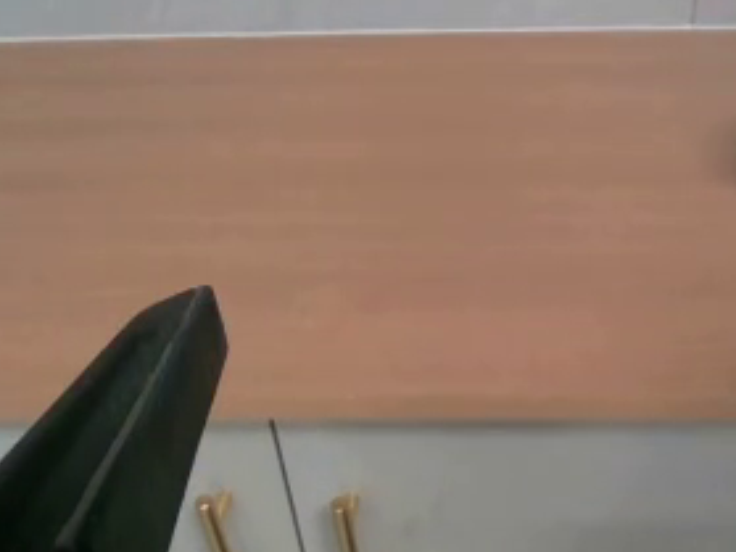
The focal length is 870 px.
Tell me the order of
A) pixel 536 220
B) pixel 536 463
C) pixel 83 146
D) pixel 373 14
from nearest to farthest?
pixel 536 463 → pixel 536 220 → pixel 83 146 → pixel 373 14

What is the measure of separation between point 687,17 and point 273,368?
68.4 centimetres

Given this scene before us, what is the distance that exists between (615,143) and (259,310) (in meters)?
0.342

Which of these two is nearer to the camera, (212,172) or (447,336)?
(447,336)

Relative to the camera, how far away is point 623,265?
0.547m

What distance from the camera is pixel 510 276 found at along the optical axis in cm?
55.0

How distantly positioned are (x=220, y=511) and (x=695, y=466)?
0.942 ft

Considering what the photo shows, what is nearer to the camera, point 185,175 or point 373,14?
point 185,175

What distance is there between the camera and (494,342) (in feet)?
1.611

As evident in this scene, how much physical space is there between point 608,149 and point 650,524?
1.040ft

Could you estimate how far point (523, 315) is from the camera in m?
0.511

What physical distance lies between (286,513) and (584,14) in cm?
65.8

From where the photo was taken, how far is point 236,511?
0.549 m

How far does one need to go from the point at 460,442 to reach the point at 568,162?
0.952 ft

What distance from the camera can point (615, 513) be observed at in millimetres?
515

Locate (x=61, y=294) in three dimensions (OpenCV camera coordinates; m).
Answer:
(-0.192, 0.013, 0.581)

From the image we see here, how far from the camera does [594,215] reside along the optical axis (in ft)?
1.996

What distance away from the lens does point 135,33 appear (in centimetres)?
103.2

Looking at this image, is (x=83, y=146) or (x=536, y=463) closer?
(x=536, y=463)

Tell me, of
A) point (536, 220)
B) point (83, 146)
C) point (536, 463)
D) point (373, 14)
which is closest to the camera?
point (536, 463)

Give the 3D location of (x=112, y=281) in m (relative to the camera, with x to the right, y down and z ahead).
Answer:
(-0.163, 0.005, 0.588)

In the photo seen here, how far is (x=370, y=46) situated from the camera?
95.8cm

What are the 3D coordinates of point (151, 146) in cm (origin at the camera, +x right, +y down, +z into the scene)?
(-17.8, -10.7, 76.9)
